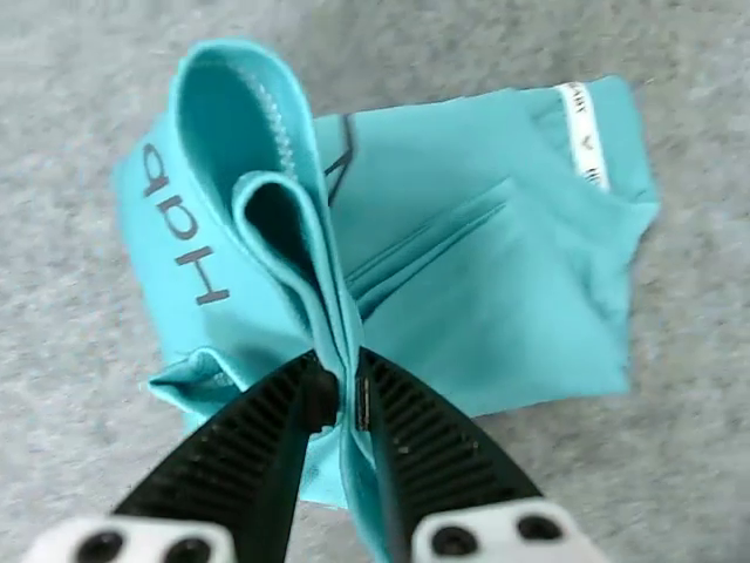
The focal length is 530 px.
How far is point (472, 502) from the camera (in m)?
0.081
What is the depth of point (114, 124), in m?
0.214
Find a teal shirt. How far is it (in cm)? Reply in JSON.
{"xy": [454, 237], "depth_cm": 20.8}
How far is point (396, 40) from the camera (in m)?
0.206
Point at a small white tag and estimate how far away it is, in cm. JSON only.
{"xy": [579, 104], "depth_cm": 21.1}
